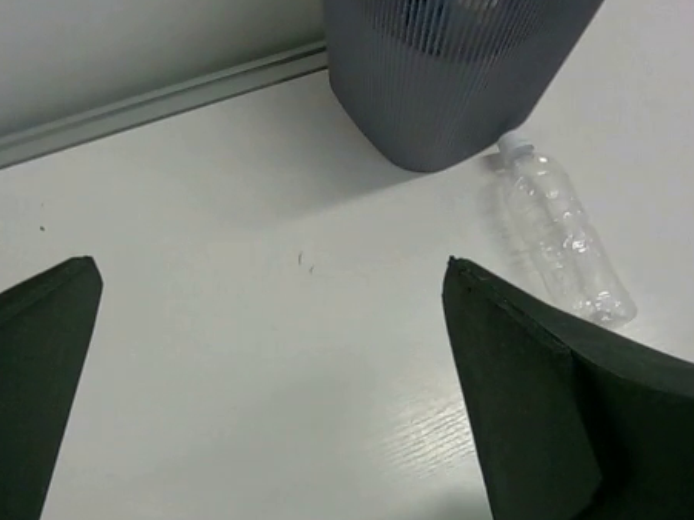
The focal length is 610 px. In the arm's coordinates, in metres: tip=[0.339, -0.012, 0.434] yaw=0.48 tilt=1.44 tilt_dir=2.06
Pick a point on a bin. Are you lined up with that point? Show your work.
Bin: pixel (456, 71)
Spot straight below the gripper: (321, 486)
Error right in the picture ≈ 0.124 m
Error up in the picture ≈ 0.277 m
Picture right, in the arm's axes = (cos(yaw), sin(yaw)) = (cos(0.48), sin(0.48)) = (0.887, 0.462)
Picture up, in the arm's axes = (-sin(yaw), cos(yaw)) = (-0.462, 0.887)
Move = error right * picture right + error up * picture up = 0.124 * (0.887, 0.462) + 0.277 * (-0.462, 0.887) = (-0.018, 0.303) m
Goal = tip + move = (0.339, -0.012) + (-0.018, 0.303) = (0.321, 0.291) m
Length of the move = sqrt((-0.018)^2 + 0.303^2) = 0.304 m
Lined up (within 0.02 m)? 0.304 >= 0.02, so no
